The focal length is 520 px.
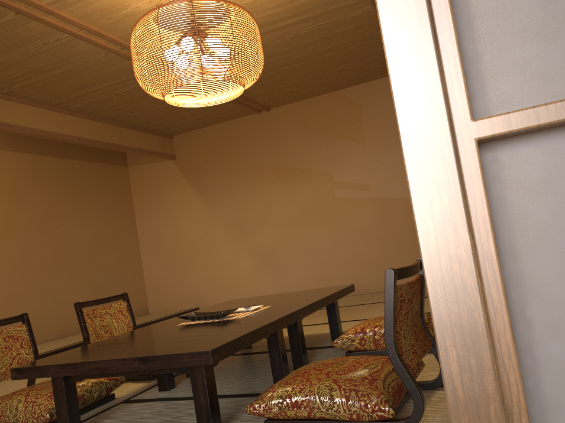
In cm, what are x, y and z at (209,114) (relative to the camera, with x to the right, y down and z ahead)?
(-92, -121, 660)

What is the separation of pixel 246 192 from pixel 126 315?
325cm

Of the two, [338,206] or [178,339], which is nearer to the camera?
[178,339]

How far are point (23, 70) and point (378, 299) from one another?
395 cm

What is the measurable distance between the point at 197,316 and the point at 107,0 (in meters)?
2.20

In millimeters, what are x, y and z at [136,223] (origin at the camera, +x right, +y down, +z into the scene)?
(-2113, 176, 7588)

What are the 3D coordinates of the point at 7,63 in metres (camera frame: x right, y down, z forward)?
(-2.20, -1.19, 4.22)

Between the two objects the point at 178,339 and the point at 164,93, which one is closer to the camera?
the point at 178,339

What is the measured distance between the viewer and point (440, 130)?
0.25 meters

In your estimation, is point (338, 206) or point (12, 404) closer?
point (12, 404)

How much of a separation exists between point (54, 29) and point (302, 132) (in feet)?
11.2

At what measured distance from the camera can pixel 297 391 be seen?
6.34 ft

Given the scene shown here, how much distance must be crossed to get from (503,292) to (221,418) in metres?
2.19

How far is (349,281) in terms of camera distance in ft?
20.9

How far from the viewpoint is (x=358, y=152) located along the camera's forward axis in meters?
6.34

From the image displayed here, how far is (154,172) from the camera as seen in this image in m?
7.47

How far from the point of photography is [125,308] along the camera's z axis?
3915mm

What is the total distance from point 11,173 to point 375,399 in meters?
5.28

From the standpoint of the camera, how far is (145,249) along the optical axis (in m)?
7.52

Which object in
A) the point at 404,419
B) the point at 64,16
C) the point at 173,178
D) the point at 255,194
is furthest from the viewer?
the point at 173,178

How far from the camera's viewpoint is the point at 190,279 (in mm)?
7234

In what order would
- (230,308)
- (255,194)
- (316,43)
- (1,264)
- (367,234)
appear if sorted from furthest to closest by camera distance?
(255,194)
(367,234)
(1,264)
(316,43)
(230,308)

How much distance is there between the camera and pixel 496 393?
0.80ft
